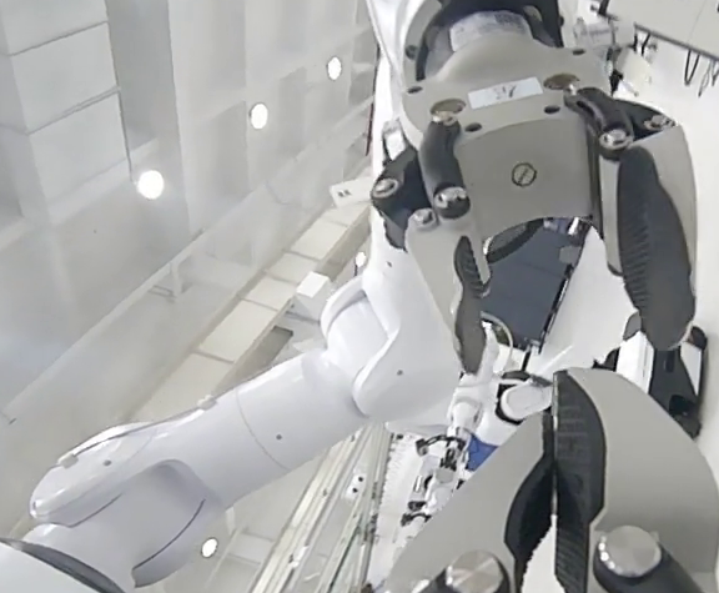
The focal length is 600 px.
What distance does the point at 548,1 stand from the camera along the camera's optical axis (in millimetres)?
239

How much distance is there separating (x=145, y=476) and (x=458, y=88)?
464 millimetres

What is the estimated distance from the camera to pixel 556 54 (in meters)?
0.213

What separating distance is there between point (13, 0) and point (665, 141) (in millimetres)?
4883

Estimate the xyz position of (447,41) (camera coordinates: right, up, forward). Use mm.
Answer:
(37, 101, 253)

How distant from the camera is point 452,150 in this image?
0.197m

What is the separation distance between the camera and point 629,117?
6.94 inches

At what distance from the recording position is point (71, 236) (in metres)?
5.154

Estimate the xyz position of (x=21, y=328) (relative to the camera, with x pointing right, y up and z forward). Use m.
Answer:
(-2.424, -0.250, 5.031)

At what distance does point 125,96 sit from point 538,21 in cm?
543.3

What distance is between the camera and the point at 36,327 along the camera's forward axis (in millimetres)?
5139

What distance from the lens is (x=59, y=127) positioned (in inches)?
188.75

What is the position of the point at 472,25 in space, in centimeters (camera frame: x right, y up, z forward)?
(4.4, 10.3, 24.0)

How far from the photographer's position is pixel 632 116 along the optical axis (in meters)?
0.176

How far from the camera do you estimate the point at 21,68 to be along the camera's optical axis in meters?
4.440
